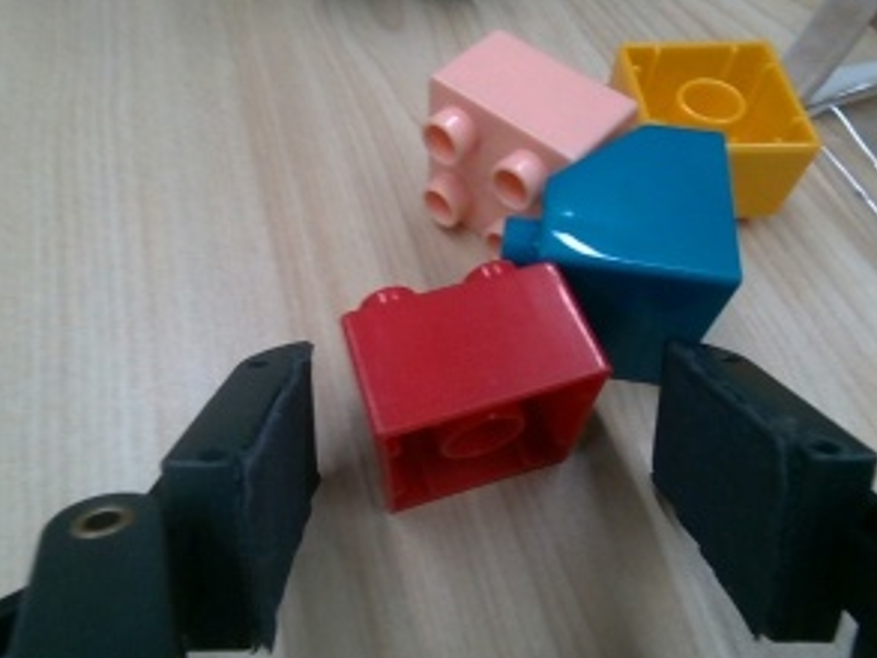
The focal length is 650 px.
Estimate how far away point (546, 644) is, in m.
0.096
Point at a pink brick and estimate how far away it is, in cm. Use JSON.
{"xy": [525, 118], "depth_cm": 10.8}
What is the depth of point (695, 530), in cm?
8.2
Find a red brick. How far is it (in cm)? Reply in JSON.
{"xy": [480, 378], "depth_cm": 8.3}
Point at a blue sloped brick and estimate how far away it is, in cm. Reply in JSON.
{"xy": [636, 252], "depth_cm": 9.4}
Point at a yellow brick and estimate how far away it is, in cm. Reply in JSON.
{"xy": [713, 109], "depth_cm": 12.9}
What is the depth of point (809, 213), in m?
0.139
